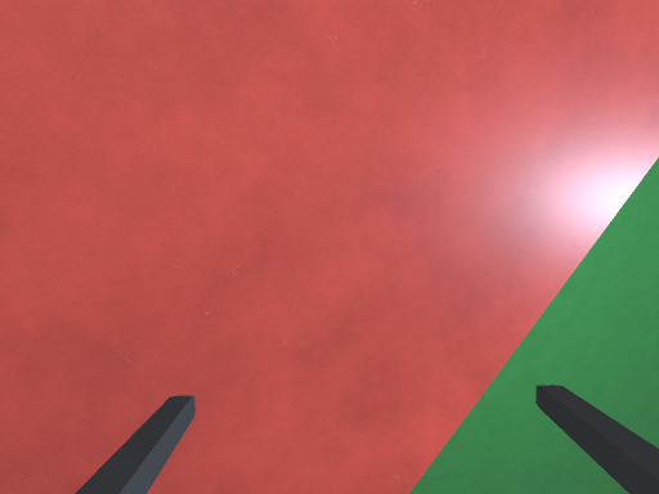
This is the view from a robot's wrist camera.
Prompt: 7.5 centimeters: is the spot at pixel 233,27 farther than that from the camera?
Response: yes

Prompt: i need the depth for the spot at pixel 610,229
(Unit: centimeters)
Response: 115.1 centimeters

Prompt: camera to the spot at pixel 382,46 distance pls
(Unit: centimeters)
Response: 18.2 centimeters

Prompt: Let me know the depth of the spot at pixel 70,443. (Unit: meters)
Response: 0.192 meters

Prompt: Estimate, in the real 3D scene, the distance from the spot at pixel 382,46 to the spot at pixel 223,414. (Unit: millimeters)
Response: 210 millimeters

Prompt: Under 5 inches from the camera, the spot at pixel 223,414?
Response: no

